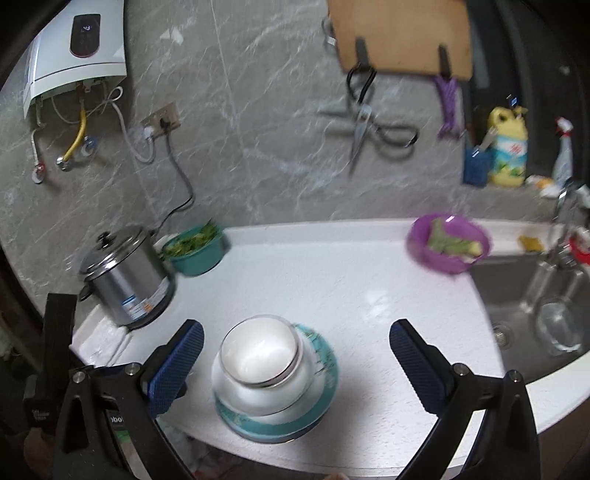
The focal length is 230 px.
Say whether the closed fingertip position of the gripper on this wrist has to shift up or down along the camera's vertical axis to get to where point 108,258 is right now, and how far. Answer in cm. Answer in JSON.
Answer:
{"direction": "up", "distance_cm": 3.0}

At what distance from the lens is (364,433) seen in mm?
241

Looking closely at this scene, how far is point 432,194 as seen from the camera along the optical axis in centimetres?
51.6

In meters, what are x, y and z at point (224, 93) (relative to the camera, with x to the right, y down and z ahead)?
(-0.190, -0.429, 0.467)

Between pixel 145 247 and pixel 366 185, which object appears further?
pixel 366 185

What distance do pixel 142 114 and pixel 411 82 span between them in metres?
0.802

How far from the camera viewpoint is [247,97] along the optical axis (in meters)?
0.468

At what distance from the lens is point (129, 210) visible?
0.635 meters

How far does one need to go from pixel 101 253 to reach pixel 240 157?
0.448 m

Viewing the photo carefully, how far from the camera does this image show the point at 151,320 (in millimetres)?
500

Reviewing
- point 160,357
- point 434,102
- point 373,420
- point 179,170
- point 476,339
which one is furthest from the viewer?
point 179,170

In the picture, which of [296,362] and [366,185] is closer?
[296,362]

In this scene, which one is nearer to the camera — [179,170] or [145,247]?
[145,247]

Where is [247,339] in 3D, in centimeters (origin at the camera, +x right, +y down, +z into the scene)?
(-7.5, 13.2, 33.3)

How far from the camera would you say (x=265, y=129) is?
51.4 centimetres

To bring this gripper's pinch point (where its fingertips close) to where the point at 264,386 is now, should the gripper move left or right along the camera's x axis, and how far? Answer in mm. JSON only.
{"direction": "left", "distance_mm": 41}

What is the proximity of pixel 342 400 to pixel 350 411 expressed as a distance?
0.91 inches

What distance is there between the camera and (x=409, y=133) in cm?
44.2

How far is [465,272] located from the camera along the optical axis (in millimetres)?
448

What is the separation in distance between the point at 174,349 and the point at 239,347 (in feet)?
0.875

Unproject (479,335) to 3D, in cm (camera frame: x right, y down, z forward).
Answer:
(35.6, 15.4, 30.8)

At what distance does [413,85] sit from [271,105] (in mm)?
357

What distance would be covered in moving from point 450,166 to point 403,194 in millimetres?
161

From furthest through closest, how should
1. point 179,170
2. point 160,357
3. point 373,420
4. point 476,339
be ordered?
point 179,170 > point 476,339 > point 373,420 > point 160,357

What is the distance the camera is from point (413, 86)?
369 millimetres

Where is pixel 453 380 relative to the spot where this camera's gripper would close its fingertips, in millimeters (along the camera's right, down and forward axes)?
(55, 8, -72)

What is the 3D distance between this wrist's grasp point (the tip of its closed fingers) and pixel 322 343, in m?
0.241
